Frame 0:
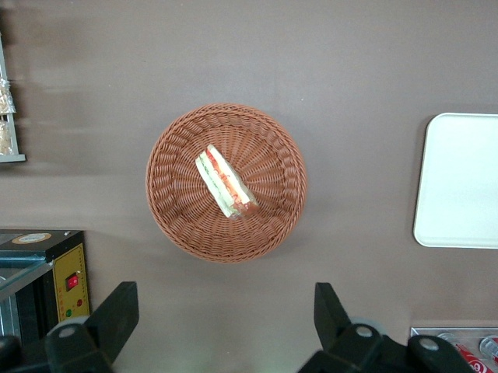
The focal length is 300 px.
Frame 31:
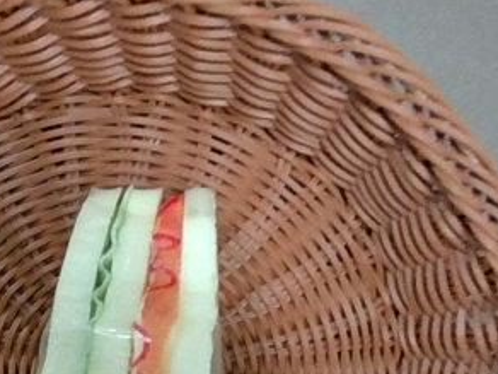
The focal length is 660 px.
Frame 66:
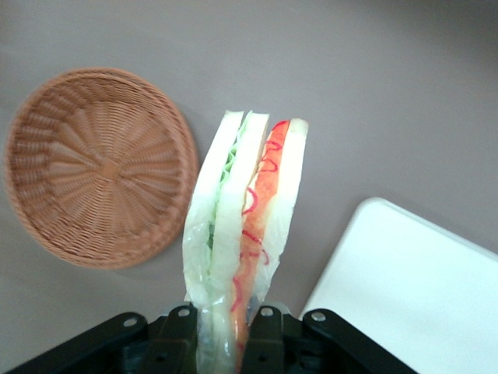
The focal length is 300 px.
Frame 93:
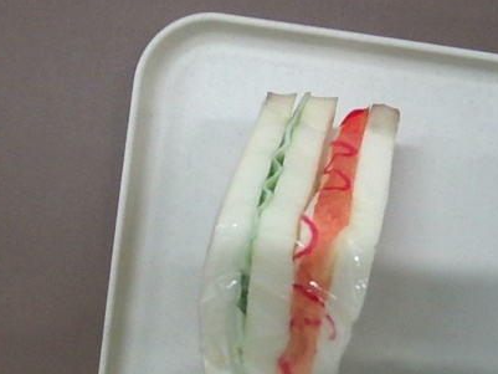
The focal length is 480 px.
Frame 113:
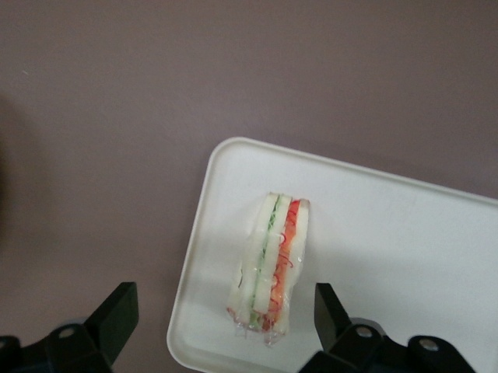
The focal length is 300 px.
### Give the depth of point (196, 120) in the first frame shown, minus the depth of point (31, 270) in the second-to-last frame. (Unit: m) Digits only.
0.292

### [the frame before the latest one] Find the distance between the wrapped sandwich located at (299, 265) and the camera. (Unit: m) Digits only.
0.137

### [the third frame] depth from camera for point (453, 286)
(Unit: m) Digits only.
0.480

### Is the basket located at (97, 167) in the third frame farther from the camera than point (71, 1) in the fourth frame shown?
yes

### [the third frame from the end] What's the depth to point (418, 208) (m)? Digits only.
0.474

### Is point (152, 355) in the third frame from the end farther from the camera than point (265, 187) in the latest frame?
no

